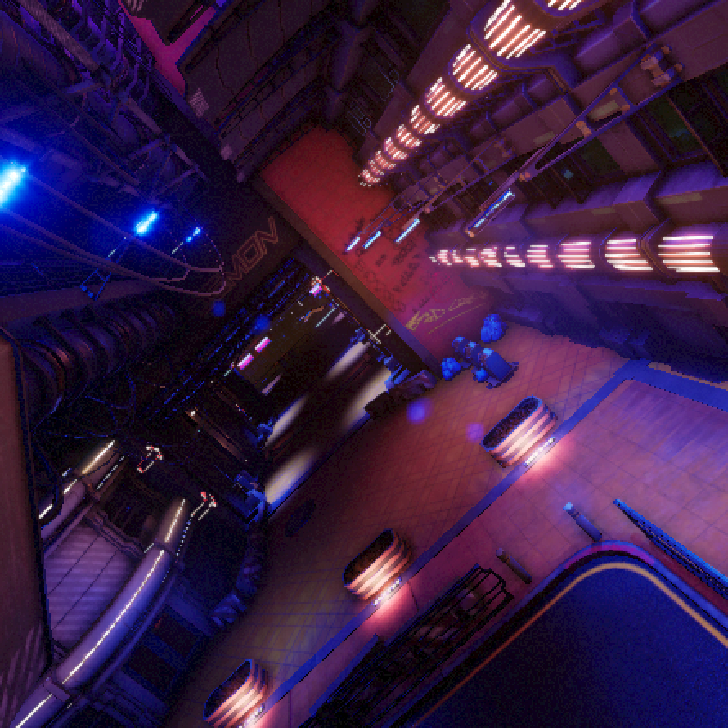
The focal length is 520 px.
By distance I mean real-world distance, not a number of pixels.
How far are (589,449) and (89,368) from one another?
42.9 ft

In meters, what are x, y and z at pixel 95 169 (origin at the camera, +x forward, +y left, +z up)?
(12.28, 6.55, 4.73)

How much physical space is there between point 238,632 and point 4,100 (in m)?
20.0

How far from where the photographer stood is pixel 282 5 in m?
10.4

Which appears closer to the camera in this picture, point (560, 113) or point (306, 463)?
point (560, 113)

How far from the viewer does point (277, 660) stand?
17.6 m

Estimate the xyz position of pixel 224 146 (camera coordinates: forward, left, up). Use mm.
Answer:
(14934, 4081, 6316)

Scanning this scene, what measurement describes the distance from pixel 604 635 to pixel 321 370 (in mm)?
38157

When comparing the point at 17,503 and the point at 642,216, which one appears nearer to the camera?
the point at 17,503

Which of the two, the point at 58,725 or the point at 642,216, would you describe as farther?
the point at 58,725

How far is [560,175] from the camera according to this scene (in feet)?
37.7

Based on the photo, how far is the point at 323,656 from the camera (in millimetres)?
15878

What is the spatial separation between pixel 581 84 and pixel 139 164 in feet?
39.3

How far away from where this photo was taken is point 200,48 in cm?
886

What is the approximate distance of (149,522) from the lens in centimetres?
2432

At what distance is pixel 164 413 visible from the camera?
30571 mm

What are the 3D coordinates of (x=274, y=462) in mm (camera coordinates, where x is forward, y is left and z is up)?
(36263, 6398, -6875)

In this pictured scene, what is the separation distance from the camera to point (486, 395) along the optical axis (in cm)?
2076

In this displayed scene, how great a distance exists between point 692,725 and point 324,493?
18.4m

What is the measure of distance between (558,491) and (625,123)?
8833 mm

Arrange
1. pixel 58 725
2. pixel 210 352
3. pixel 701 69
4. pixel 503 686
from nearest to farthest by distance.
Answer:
pixel 701 69 → pixel 503 686 → pixel 58 725 → pixel 210 352

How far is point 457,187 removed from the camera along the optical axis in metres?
18.4

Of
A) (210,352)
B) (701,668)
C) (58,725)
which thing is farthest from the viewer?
(210,352)
